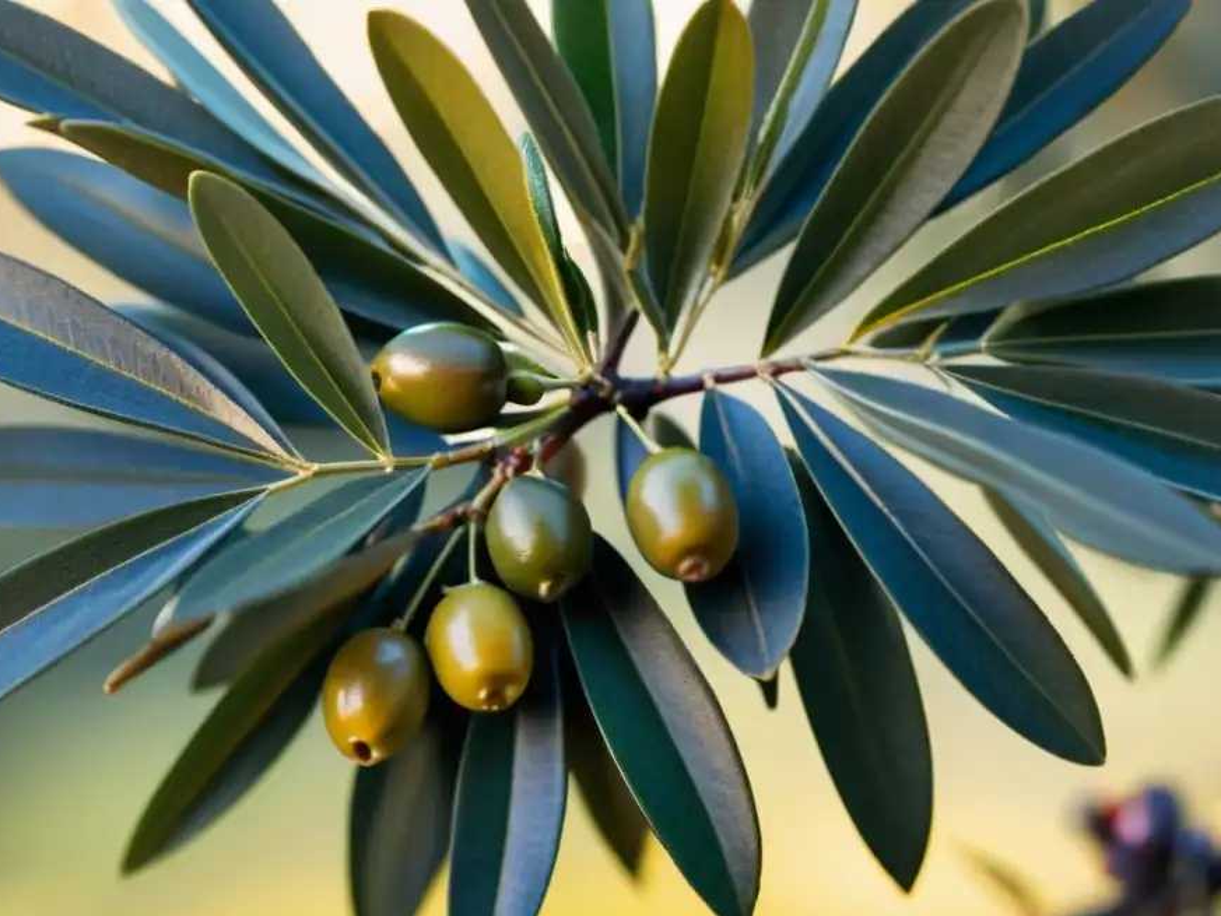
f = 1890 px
Prompt: gripper aperture needed for the olive fruit at (375,695)?
Response: 1.4 centimeters.

